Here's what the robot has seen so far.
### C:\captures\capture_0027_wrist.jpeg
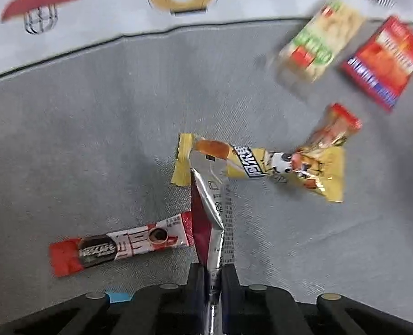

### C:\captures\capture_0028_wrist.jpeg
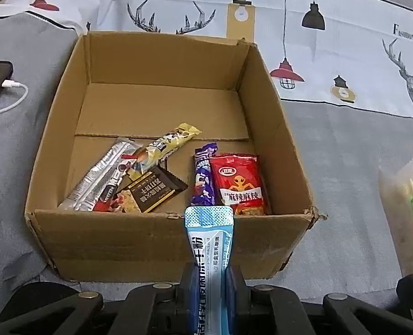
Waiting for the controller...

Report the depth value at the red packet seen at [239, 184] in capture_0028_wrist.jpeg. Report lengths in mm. Roughly 431 mm from the viewpoint.
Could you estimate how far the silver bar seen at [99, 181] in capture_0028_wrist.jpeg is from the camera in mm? It's about 407 mm away.
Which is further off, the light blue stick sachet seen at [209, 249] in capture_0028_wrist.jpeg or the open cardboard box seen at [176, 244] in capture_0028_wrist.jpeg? the open cardboard box
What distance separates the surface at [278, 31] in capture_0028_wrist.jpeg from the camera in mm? About 705 mm from the camera.
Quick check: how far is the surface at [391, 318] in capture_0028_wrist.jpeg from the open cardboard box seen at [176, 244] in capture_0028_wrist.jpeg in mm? I'd say 263 mm.
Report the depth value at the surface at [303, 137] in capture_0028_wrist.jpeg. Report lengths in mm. Roughly 588 mm from the viewpoint.
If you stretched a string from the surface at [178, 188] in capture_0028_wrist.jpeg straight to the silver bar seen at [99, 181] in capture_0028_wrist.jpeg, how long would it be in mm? 100 mm or so.
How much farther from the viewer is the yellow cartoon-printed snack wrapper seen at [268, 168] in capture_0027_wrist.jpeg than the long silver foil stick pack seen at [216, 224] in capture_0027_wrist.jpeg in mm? The yellow cartoon-printed snack wrapper seen at [268, 168] in capture_0027_wrist.jpeg sits 91 mm further back.
